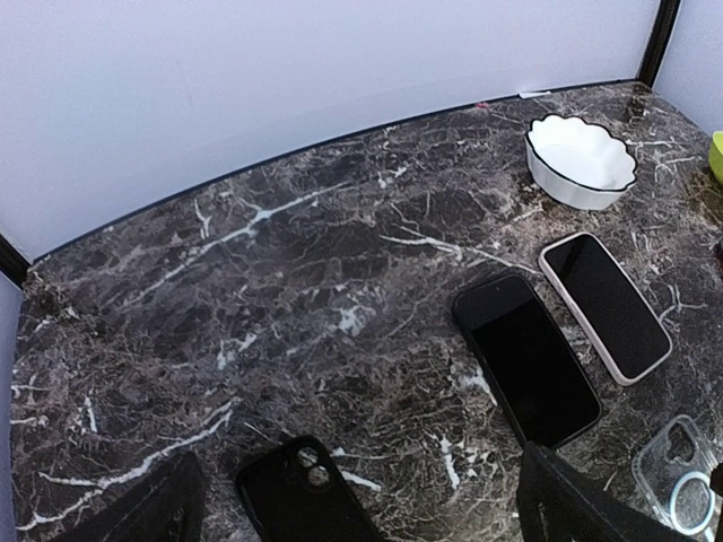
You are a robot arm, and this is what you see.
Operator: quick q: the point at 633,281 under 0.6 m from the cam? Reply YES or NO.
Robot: YES
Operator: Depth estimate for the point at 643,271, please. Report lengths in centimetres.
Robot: I'd say 32.3 cm.
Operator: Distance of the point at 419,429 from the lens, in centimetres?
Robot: Depth: 27.0 cm.
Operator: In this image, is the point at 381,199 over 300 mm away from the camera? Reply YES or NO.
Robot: YES
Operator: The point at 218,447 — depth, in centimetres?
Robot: Its depth is about 27.4 cm.
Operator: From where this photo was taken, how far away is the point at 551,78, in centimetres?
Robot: The depth is 54.1 cm.
